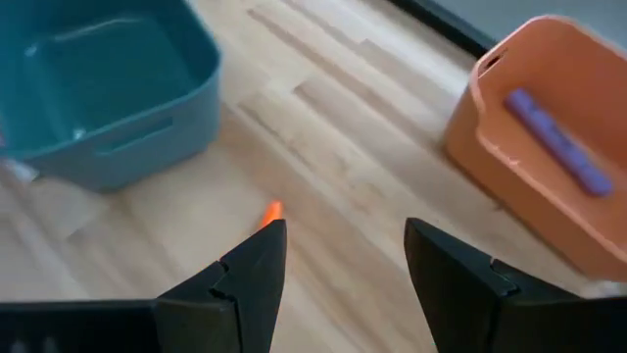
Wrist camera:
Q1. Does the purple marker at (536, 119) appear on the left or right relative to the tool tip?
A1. Should be right.

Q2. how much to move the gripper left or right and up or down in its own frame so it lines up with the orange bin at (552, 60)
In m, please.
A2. To line the gripper up with the orange bin at (552, 60) in its own frame, it should move 0.200 m to the right and 0.055 m up.

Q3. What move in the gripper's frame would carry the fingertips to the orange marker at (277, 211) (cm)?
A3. It's 4.4 cm to the left, 5.6 cm down and 12.7 cm forward.

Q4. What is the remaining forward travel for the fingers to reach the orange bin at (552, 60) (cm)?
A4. 21.0 cm from the fingertips.

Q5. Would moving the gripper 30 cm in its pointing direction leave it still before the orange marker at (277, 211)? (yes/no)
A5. No

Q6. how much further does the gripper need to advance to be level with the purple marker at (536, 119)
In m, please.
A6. Roughly 0.204 m ahead of the tips.

